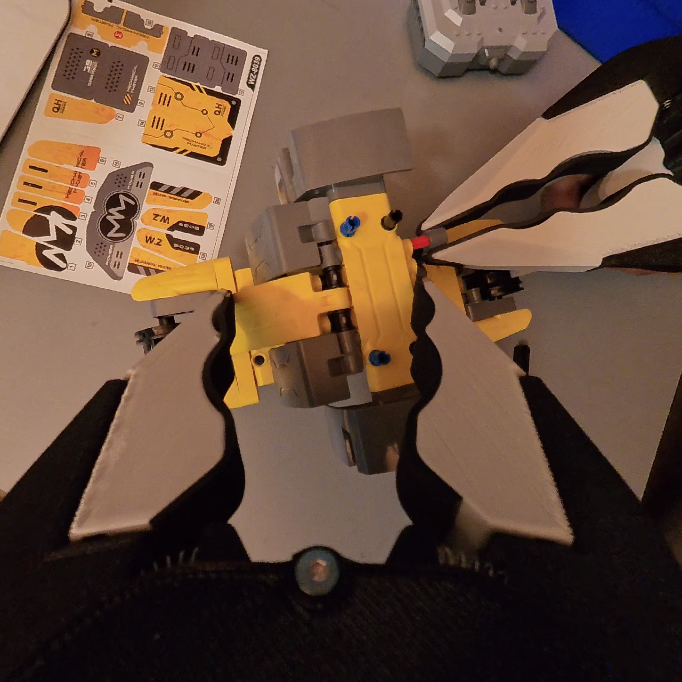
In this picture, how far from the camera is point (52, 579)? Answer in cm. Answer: About 5.4cm.
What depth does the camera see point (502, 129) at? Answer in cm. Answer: About 30.0cm.
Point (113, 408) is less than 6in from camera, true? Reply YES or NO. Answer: YES.
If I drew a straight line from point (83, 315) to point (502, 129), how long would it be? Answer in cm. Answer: About 33.1cm.
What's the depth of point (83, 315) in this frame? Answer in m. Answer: About 0.225m.
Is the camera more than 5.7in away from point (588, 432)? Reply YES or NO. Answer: YES.
